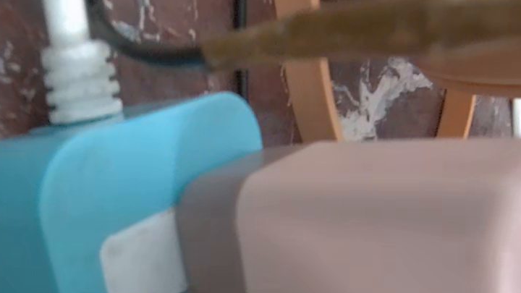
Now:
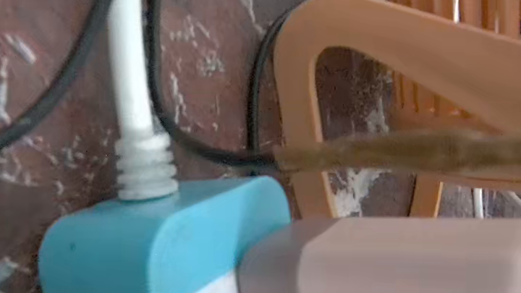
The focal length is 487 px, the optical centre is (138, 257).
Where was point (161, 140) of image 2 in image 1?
[95, 48]
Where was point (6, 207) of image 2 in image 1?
out of view
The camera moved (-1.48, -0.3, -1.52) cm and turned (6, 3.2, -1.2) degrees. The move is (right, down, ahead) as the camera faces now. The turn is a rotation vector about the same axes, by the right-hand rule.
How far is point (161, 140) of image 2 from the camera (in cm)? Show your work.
In image 1: (95, 48)
Lens distortion: small, but non-square pixels can throw off triangulation
Depth ≈ 10.0 cm
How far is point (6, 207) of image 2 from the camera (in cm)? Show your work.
In image 1: out of view, so can't triangulate
Depth ≈ 9.6 cm
